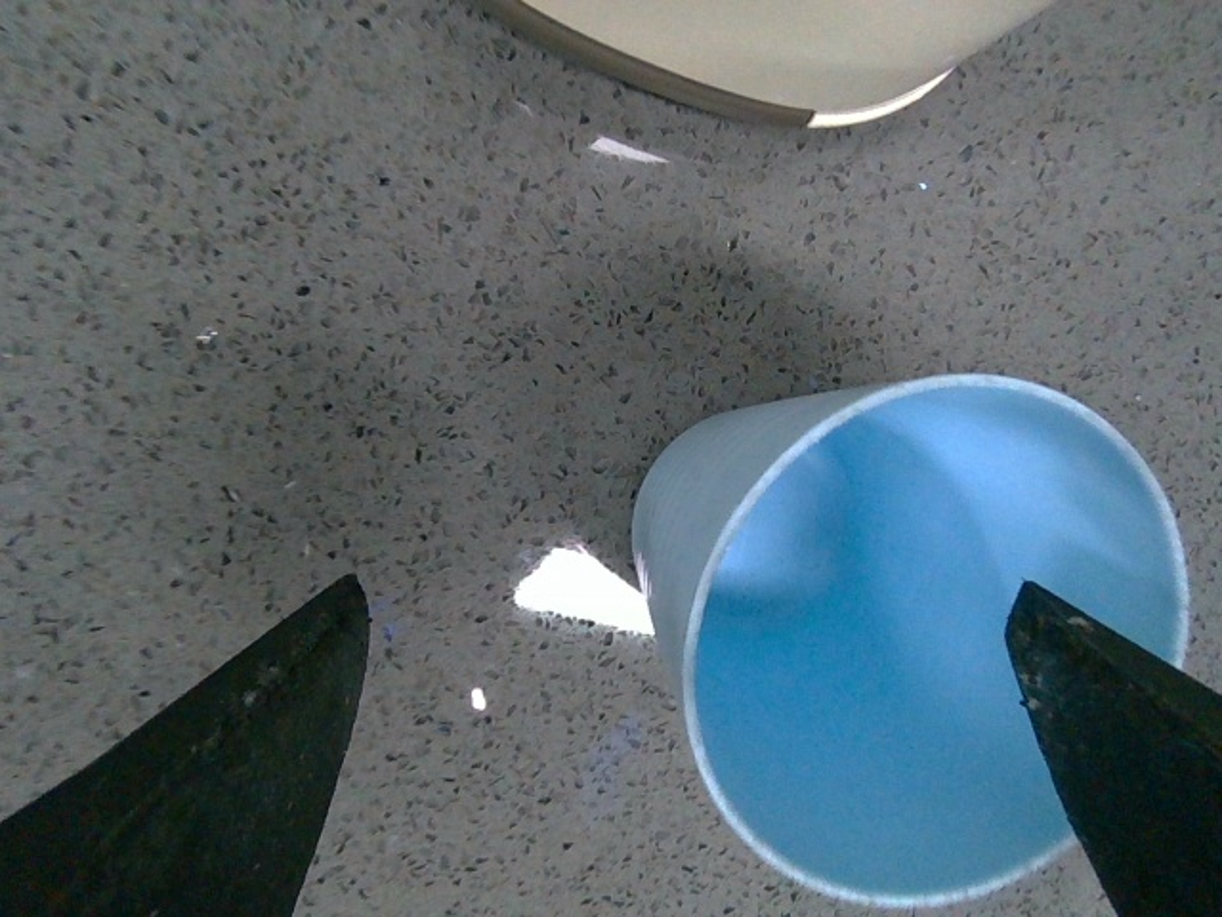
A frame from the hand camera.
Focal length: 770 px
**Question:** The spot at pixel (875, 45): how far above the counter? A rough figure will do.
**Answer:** Its height is 48 mm.

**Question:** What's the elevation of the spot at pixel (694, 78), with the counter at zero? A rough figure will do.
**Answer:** Its height is 24 mm.

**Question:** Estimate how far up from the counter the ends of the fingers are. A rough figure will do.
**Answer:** I'd estimate 77 mm.

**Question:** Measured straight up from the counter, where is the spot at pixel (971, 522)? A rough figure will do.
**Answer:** It's 47 mm up.

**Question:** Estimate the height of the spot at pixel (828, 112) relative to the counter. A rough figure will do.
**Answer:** Its height is 21 mm.

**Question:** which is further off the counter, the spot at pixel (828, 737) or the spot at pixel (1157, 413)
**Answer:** It's the spot at pixel (828, 737).

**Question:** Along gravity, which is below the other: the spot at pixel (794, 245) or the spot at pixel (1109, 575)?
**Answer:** The spot at pixel (794, 245) is lower.

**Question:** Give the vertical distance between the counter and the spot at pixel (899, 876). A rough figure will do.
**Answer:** Its height is 81 mm.

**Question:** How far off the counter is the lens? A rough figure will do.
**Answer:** It's 172 mm up.

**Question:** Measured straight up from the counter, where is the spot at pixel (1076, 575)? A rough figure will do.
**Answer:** Its height is 70 mm.

